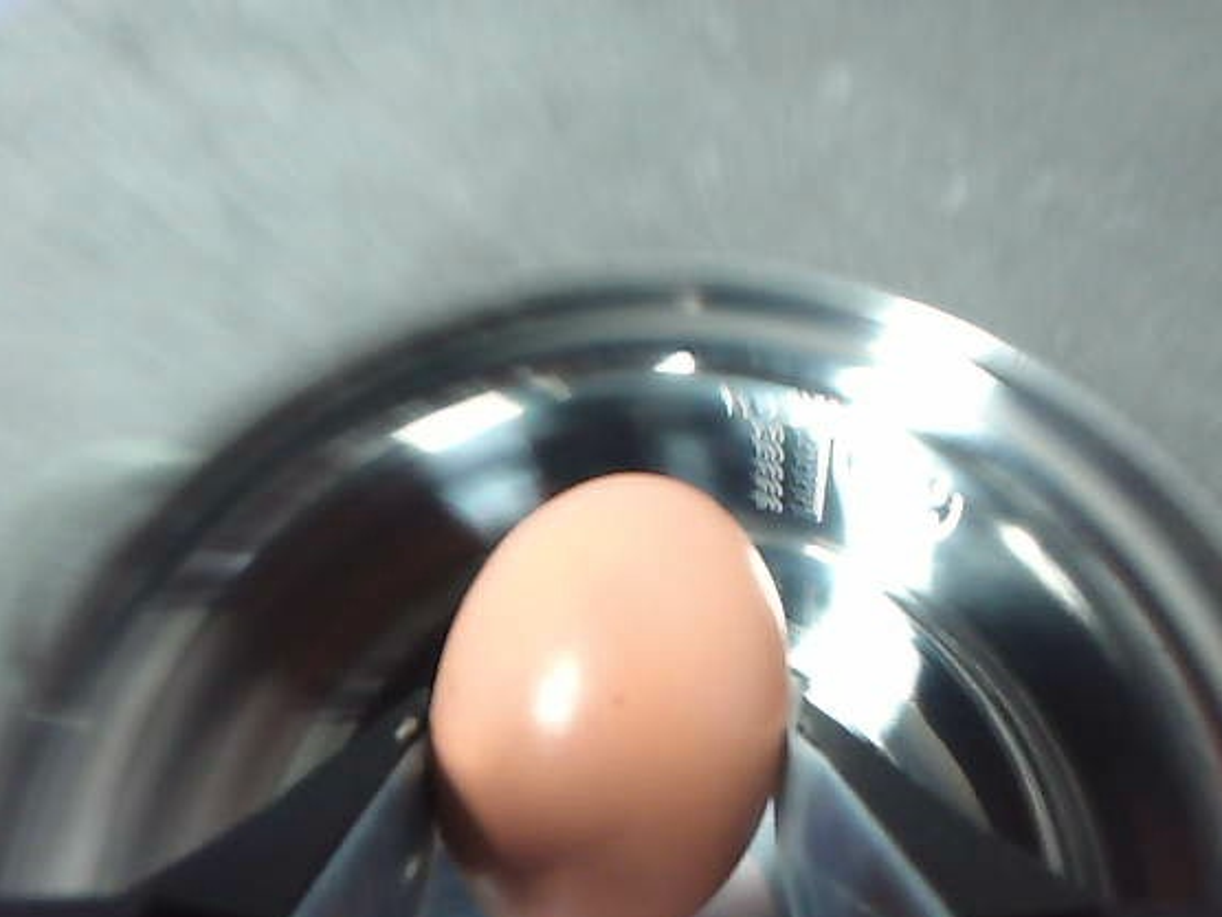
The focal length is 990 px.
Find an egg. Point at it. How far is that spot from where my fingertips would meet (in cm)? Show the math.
Where the fingertips would meet: pixel (605, 715), depth ≈ 13.4 cm
Egg: pixel (612, 713), depth ≈ 10.0 cm
Forward = object depth − fingertip depth = 10.0 − 13.4 = -3.4 cm
Right of the fingertips ≈ 0.1 cm
Down from the fingertips ≈ -0.7 cm
Distance = √(forward² + right² + down²) = √((-3.4)² + 0.1² + (-0.7)²) = 3.5 cm
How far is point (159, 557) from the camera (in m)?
0.210
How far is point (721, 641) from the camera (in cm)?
10.7
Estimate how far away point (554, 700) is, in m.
0.101
